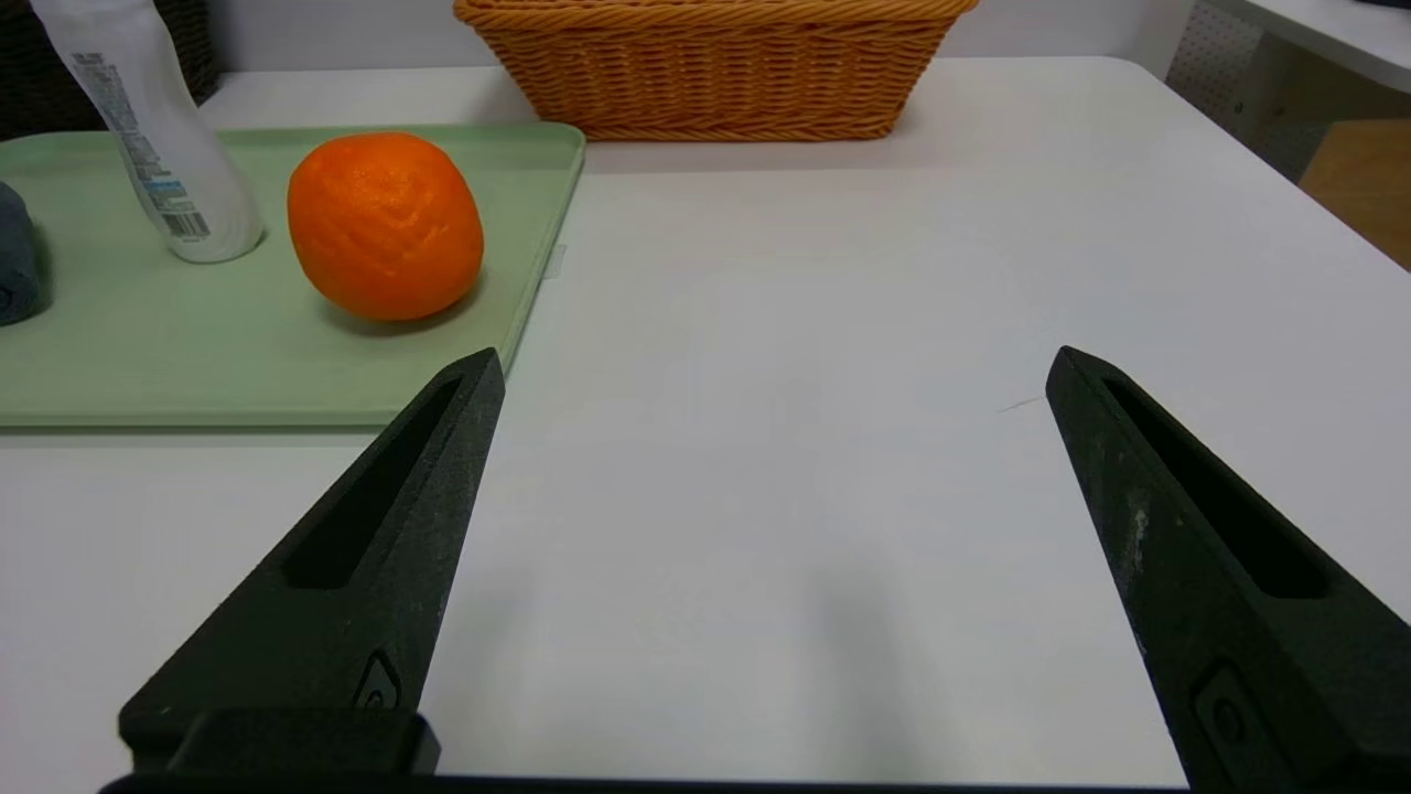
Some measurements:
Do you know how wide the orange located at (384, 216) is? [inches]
2.7 inches
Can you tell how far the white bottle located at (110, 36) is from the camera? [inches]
11.3 inches
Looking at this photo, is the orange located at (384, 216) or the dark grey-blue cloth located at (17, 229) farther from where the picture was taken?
the dark grey-blue cloth
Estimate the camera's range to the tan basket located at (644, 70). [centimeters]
40.7 centimeters
